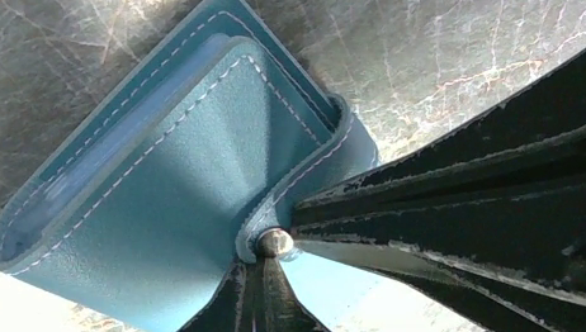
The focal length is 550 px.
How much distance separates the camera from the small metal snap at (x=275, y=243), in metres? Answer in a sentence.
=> The distance between the lens and the small metal snap at (x=275, y=243) is 0.137 m.
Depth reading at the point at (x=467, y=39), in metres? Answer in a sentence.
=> The point at (x=467, y=39) sits 0.160 m from the camera.
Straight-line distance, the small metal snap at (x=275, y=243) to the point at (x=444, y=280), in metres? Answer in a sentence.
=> Going straight from the small metal snap at (x=275, y=243) to the point at (x=444, y=280) covers 0.041 m.
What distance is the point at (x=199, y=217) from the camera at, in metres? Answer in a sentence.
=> From the lens, the point at (x=199, y=217) is about 0.127 m away.
